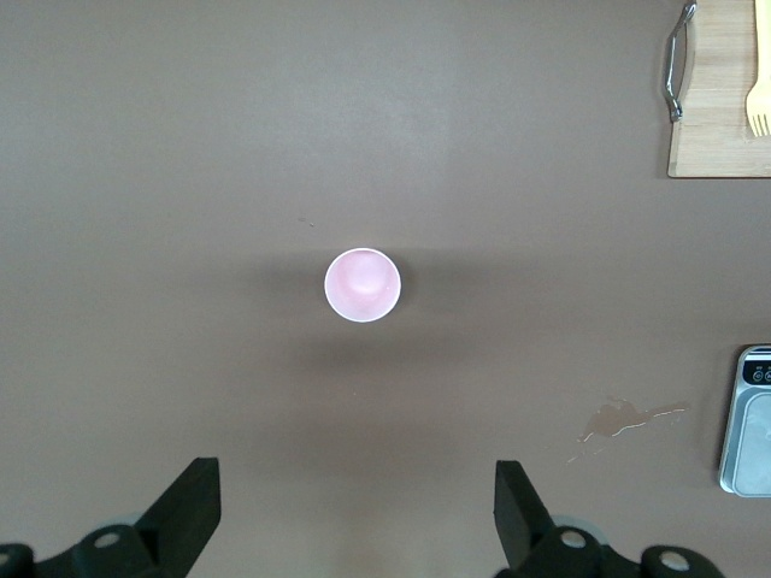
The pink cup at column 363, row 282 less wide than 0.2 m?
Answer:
Yes.
